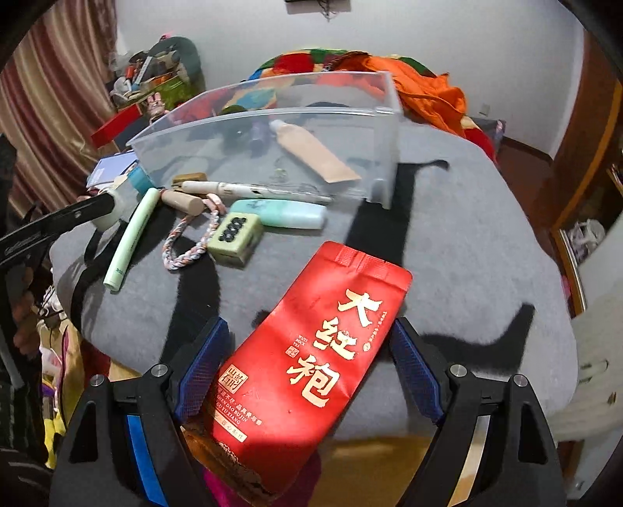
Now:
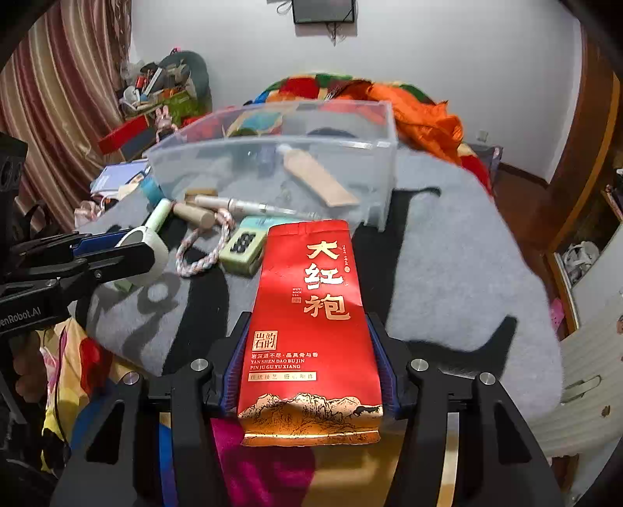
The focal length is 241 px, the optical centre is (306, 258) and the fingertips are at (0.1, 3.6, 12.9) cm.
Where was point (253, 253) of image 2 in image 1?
[243, 241]
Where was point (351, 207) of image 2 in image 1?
[352, 183]
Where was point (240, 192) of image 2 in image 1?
[231, 174]
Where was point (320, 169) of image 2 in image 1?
[317, 145]
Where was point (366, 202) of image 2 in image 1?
[369, 177]
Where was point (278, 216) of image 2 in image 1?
[271, 197]
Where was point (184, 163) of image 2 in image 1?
[173, 147]
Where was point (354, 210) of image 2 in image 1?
[356, 186]
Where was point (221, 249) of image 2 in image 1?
[210, 238]
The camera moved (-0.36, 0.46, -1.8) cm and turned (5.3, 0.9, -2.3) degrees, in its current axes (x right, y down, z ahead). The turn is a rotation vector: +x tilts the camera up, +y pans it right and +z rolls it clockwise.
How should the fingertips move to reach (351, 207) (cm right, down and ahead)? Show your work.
Match in image 1: (352, 183)
Lens distortion: small
Without the rotation = (352, 183) rotated by (-5.3, -0.9, 2.3) degrees = (350, 209)
Parallax in y = 209 − 207 = 2 px, too small to triangulate
Estimated depth ≈ 19.1 cm
Right of the camera ≈ 3.7 cm
Down from the camera ≈ -4.2 cm
From the fingertips = (right, down, depth) − fingertips = (3.7, -4.2, 19.1) − (0.1, 3.6, 12.9) = (3.6, -7.8, 6.2) cm
Between the fingers? no
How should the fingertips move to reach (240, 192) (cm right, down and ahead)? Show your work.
Match in image 1: (231, 174)
Lens distortion: small
Without the rotation = (231, 174) rotated by (-5.3, -0.9, 2.3) degrees = (232, 195)
Parallax in x = 232 − 240 = -8 px, too small to triangulate
Estimated depth ≈ 21.2 cm
Right of the camera ≈ -6.1 cm
Down from the camera ≈ -6.1 cm
From the fingertips = (right, down, depth) − fingertips = (-6.1, -6.1, 21.2) − (0.1, 3.6, 12.9) = (-6.2, -9.7, 8.3) cm
Between the fingers? no
